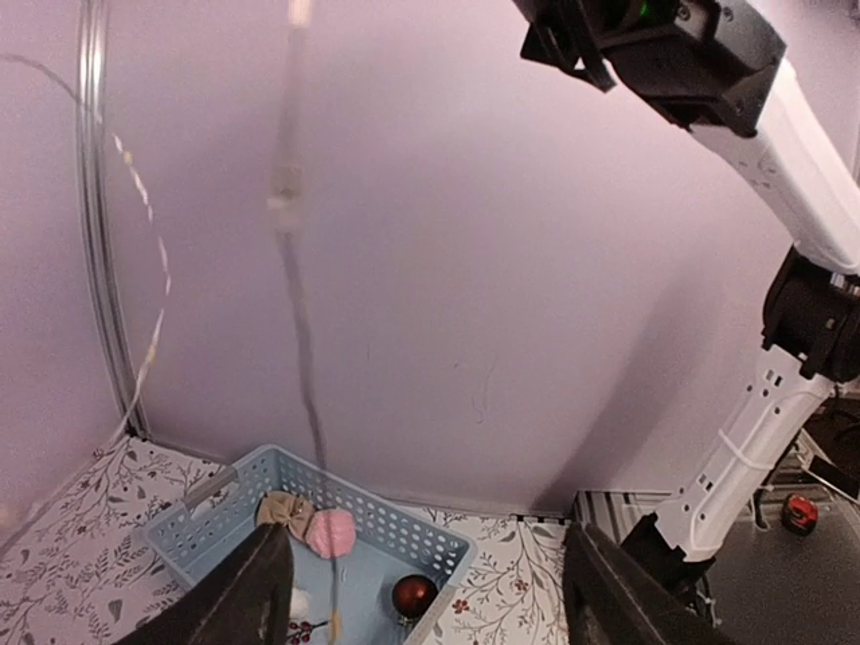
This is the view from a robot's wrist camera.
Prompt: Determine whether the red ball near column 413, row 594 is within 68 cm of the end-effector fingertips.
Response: yes

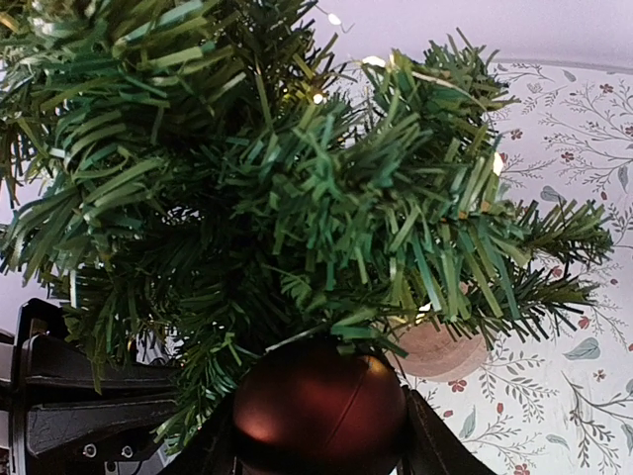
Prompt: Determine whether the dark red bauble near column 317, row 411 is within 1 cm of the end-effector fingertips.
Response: no

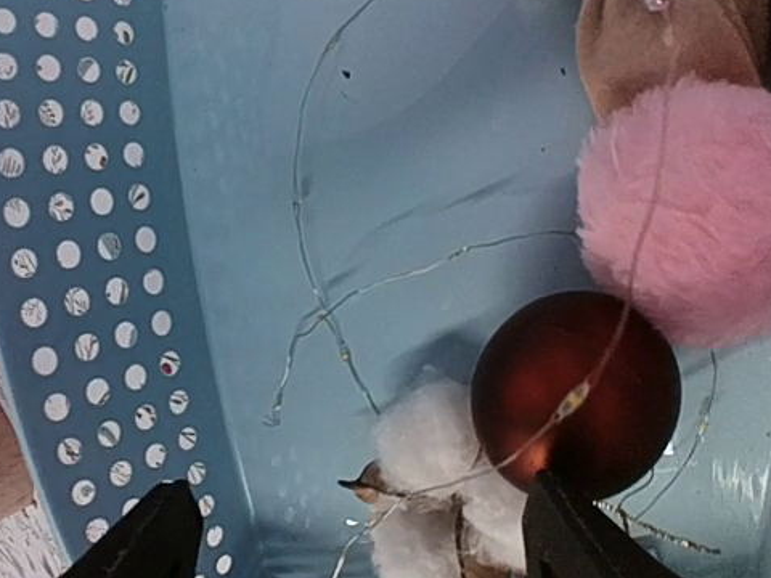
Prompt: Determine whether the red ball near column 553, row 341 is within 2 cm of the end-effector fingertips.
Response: no

